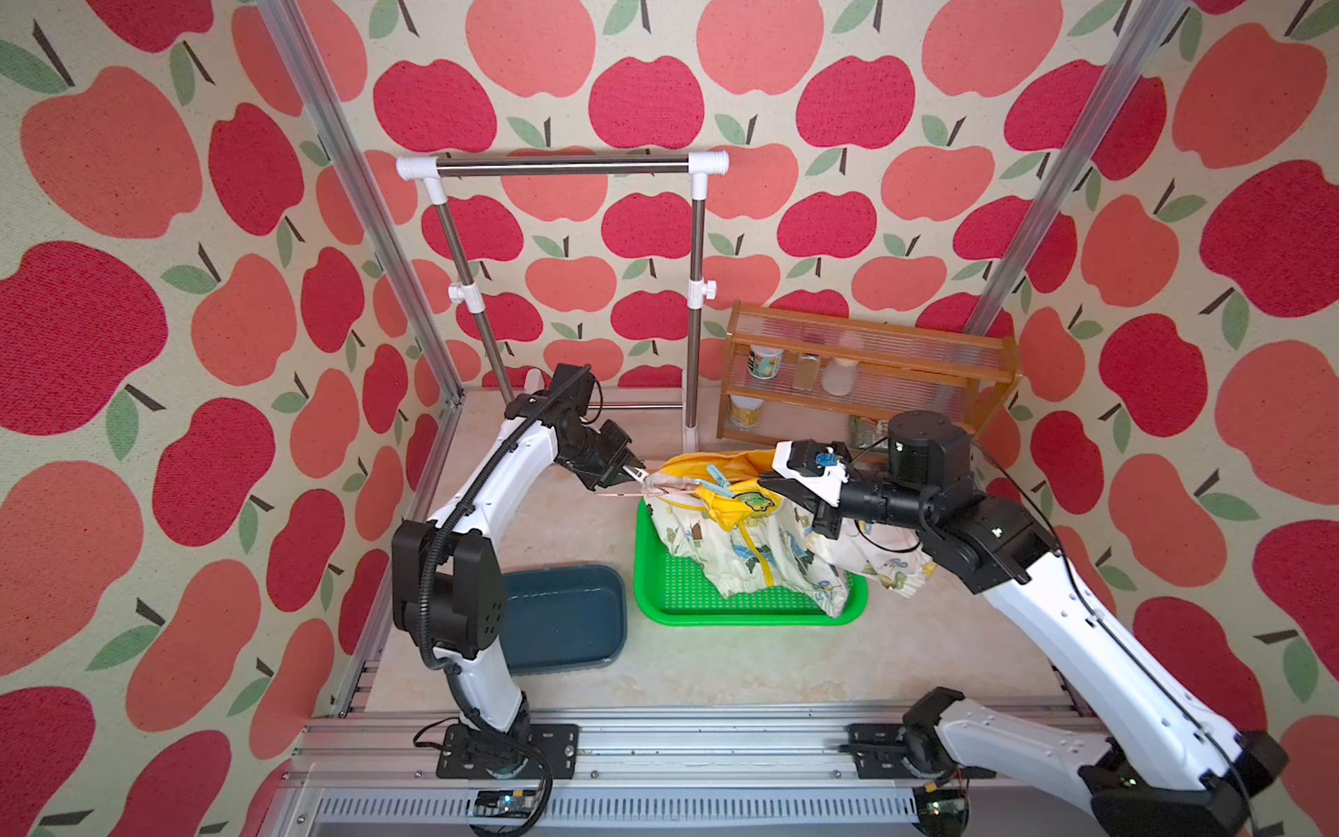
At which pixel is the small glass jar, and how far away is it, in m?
(807, 363), 0.970 m
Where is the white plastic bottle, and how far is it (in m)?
(838, 374), 1.004 m
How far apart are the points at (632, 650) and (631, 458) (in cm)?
33.0
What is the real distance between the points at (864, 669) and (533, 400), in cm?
67.5
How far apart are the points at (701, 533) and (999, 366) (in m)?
0.598
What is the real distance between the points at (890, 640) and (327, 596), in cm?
93.0
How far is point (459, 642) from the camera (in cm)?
49.1
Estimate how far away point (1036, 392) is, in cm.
96.2
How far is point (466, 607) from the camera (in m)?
0.477
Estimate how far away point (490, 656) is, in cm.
57.5
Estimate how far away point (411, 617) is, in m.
0.493
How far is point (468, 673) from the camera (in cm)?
54.6
